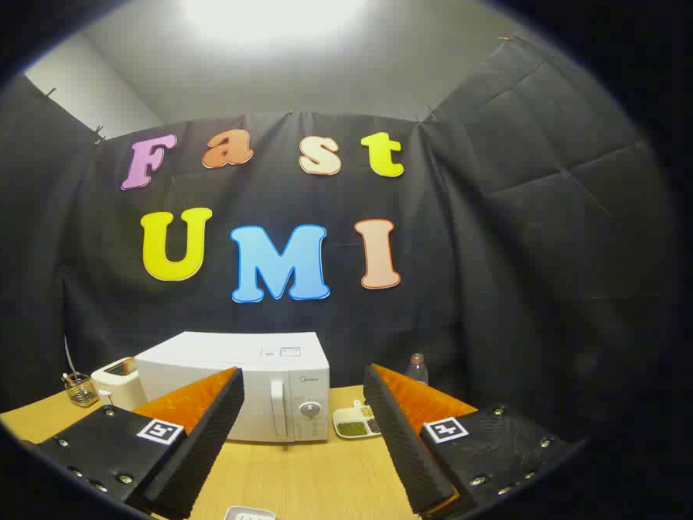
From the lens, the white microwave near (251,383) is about 0.37 m away.
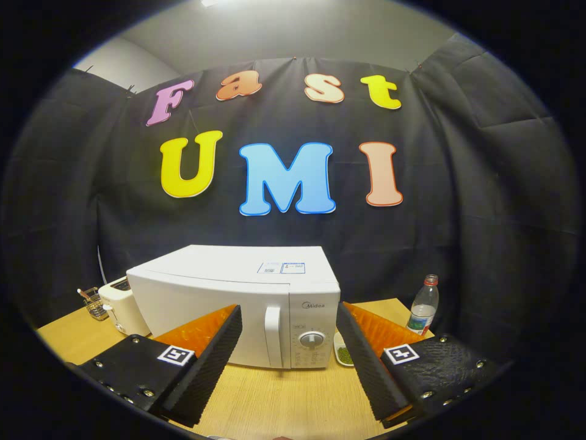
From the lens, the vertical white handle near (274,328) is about 0.24 m away.
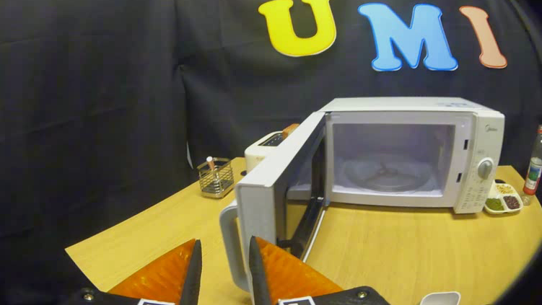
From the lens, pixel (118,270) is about 0.32 m away.
